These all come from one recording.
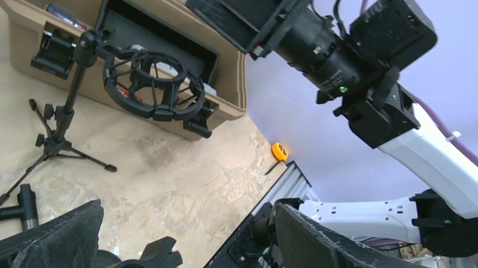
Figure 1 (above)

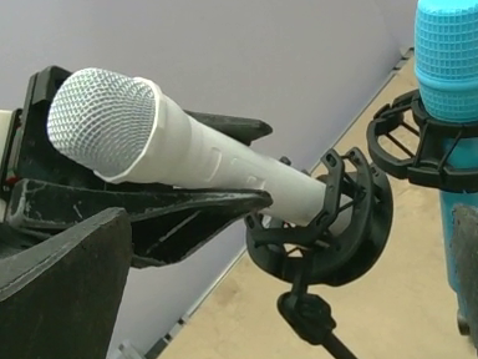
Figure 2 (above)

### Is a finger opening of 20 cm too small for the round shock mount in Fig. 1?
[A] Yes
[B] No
B

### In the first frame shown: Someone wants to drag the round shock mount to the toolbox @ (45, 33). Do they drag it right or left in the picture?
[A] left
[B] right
A

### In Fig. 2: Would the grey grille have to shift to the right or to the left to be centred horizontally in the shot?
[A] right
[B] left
A

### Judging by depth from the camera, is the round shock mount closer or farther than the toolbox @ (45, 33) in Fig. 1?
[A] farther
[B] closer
B

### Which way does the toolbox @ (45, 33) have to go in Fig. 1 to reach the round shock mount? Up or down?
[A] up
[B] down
B

